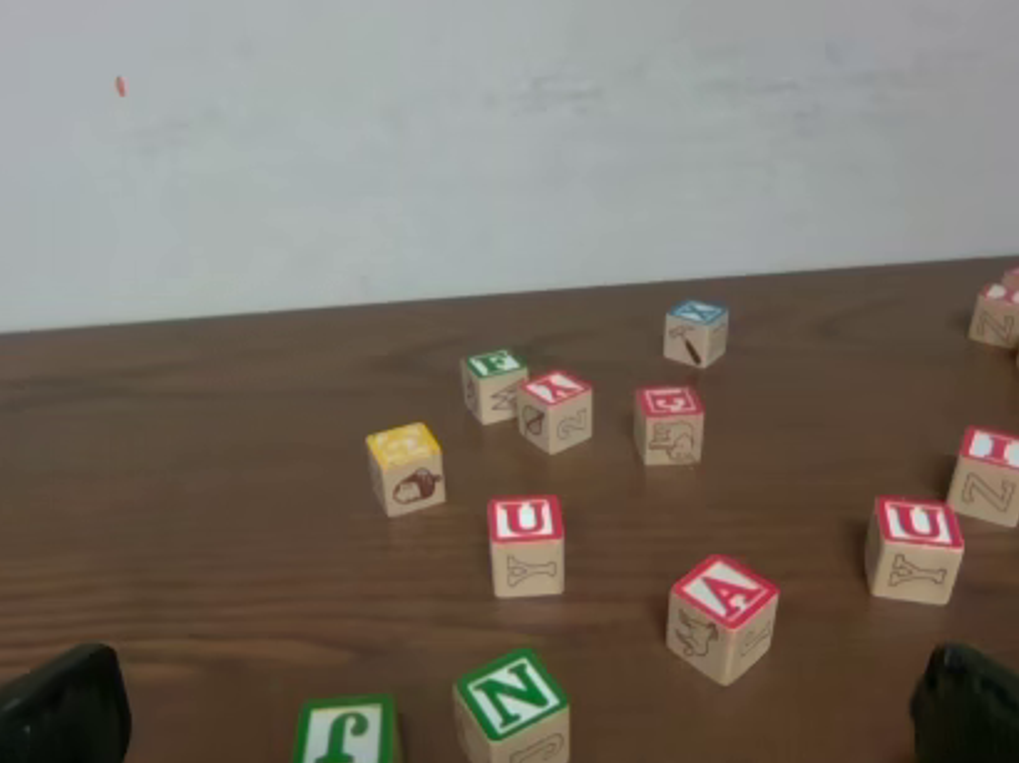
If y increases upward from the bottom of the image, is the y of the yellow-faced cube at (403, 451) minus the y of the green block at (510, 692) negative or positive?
positive
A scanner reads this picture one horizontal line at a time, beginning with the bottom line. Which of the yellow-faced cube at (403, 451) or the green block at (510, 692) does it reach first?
the green block
